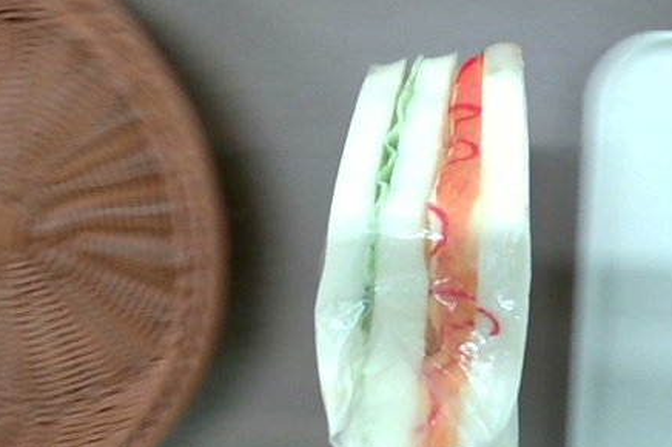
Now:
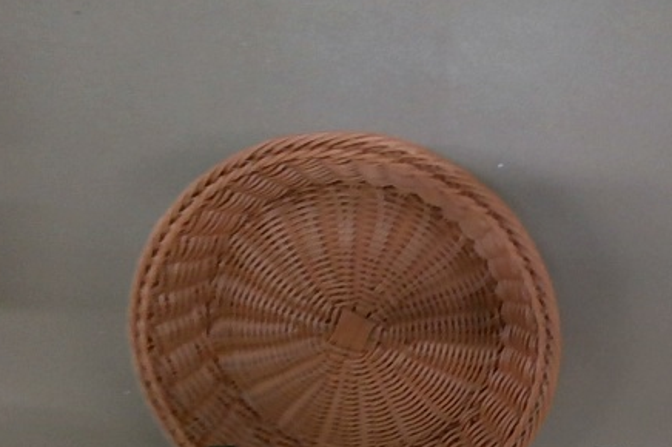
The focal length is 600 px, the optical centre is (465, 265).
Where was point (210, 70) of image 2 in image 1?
out of view
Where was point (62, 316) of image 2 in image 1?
out of view
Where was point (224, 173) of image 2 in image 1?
out of view
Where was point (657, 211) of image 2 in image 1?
[389, 25]
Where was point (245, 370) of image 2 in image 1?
out of view
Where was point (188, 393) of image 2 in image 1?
out of view
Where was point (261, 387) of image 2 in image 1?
out of view
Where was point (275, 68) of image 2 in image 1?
out of view
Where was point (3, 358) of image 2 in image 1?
out of view
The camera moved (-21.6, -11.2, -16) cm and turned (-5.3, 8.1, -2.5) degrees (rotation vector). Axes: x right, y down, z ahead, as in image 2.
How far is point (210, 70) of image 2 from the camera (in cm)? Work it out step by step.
In image 1: out of view, so can't triangulate
Estimated depth ≈ 41.0 cm
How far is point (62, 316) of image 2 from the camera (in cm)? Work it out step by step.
In image 1: out of view, so can't triangulate
Estimated depth ≈ 45.6 cm
